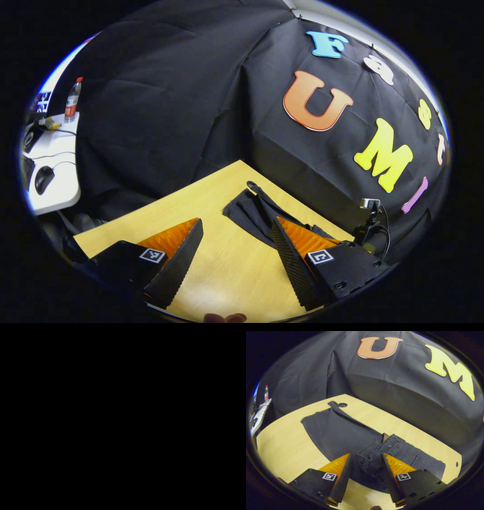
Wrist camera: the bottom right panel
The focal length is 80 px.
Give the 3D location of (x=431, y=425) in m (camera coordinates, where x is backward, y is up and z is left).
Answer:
(-0.328, -0.030, -0.372)

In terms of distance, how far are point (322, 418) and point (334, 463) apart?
9.29 inches

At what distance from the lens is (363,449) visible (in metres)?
0.20

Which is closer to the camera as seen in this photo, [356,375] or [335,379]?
[356,375]

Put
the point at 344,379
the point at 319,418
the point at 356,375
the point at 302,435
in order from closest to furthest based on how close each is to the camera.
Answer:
the point at 302,435
the point at 319,418
the point at 356,375
the point at 344,379

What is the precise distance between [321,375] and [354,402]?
0.34 m

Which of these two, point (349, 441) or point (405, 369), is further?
point (405, 369)

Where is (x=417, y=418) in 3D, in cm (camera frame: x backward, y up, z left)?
(-37.3, 1.5, -28.6)

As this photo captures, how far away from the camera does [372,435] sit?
9.83 inches

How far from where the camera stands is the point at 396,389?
0.37 metres

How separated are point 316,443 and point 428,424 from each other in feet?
1.72

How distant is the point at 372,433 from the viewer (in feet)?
0.84

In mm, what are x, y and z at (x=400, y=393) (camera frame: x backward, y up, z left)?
(-362, 162, -185)

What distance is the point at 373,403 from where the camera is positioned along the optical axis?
493mm

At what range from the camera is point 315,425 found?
0.25 m

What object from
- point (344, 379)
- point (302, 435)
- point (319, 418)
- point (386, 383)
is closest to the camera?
point (302, 435)

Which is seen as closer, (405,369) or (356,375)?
(405,369)

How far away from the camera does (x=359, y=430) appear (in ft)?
0.86

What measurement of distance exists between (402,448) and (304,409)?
0.47 m

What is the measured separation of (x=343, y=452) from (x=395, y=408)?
14.71 inches

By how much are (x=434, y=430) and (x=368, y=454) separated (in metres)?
0.42

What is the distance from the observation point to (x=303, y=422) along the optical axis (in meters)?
0.25

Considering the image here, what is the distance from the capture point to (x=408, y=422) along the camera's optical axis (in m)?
0.42
